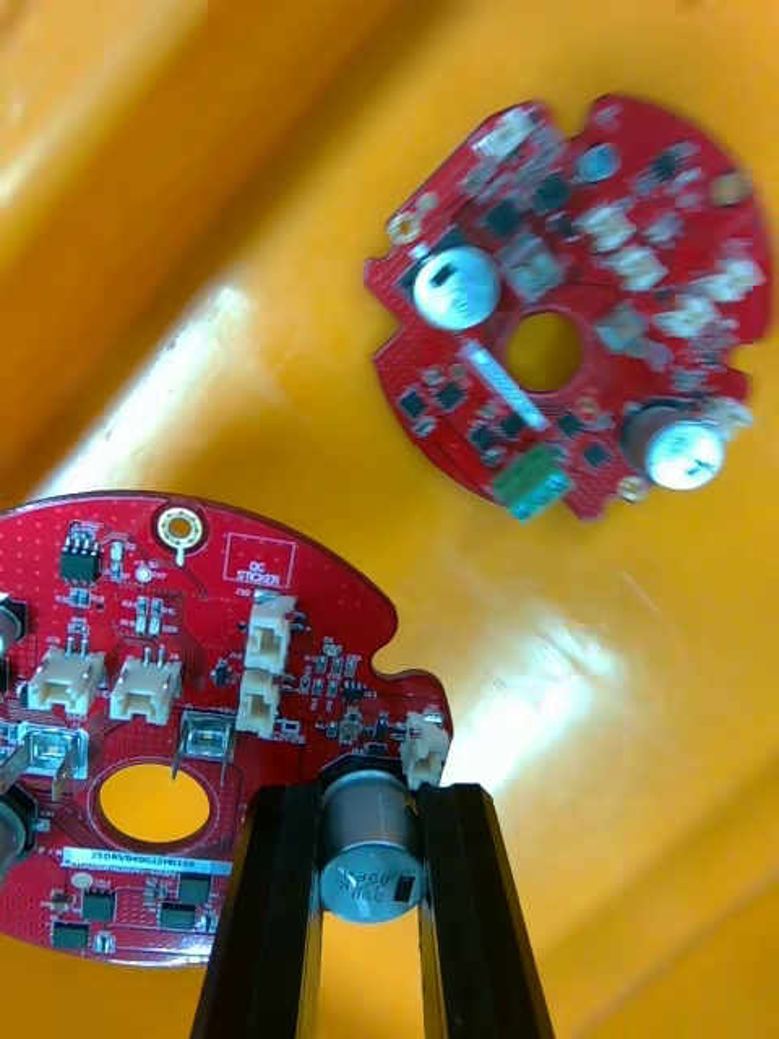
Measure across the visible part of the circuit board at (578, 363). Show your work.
True size ≈ 9.2 cm
Opposite edges: (551, 116), (596, 515)
Apparent size = sqrt((596 - 551)^2 + (515 - 116)^2) = 402 px
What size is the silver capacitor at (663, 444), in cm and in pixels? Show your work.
True size ≈ 2.2 cm
Opposite edges: (627, 432), (721, 464)
Apparent size = sqrt((721 - 627)^2 + (464 - 432)^2) = 99 px
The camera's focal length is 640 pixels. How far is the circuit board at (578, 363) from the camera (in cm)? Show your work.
Depth = focal length * true size / apparent size = 640 * 9.2 / 402 = 14.6 cm
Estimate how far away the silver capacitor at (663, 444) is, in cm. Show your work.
Depth = focal length * true size / apparent size = 640 * 2.2 / 99 = 14.2 cm
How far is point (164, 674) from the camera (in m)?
0.107
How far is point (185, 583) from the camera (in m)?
0.105
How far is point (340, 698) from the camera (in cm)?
11.3
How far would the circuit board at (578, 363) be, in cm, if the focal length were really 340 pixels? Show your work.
Depth = focal length * true size / apparent size = 340 * 9.2 / 402 = 7.8 cm
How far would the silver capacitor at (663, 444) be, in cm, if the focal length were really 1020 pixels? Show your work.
Depth = focal length * true size / apparent size = 1020 * 2.2 / 99 = 22.7 cm
